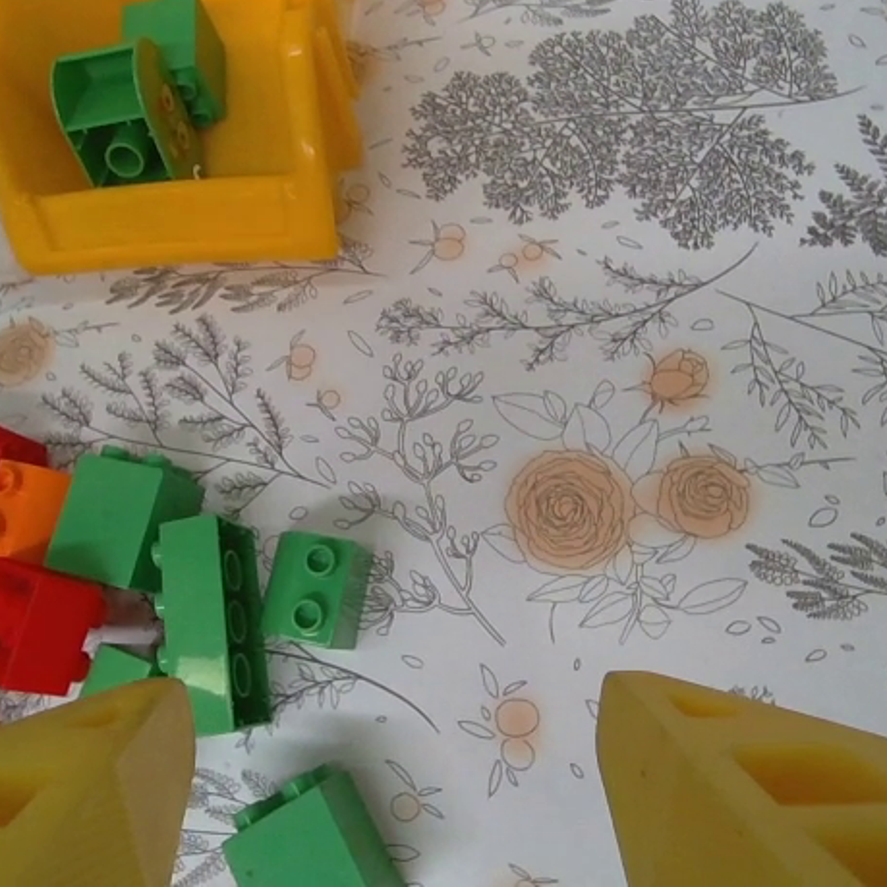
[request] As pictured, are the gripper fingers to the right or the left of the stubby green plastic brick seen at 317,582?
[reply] right
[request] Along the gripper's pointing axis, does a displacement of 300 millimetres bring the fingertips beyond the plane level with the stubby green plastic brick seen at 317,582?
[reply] yes
